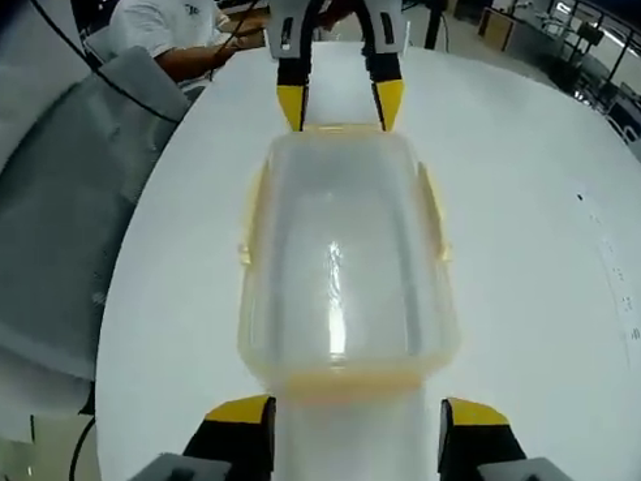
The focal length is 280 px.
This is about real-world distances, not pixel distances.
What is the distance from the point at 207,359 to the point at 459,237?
0.782 feet

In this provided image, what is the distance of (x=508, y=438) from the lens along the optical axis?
0.169 ft

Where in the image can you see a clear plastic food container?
[340,260]

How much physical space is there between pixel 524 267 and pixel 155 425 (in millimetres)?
357

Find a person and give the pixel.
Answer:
(175,18)

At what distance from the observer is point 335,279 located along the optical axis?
214 millimetres

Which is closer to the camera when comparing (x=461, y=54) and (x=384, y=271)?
(x=384, y=271)

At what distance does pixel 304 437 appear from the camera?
0.15 metres

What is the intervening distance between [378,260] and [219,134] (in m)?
0.27

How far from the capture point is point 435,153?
0.29m

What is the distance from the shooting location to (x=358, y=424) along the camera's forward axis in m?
0.15

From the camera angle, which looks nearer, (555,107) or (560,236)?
(560,236)

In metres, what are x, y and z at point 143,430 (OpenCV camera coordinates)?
(-0.152, 0.147, 0.149)

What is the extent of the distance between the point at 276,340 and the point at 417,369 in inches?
4.13

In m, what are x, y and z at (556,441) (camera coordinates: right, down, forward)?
(0.197, 0.168, 0.117)

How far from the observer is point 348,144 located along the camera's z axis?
0.30 m

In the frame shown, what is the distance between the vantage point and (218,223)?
25.0cm

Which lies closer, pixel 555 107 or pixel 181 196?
pixel 181 196

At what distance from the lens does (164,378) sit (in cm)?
17.5
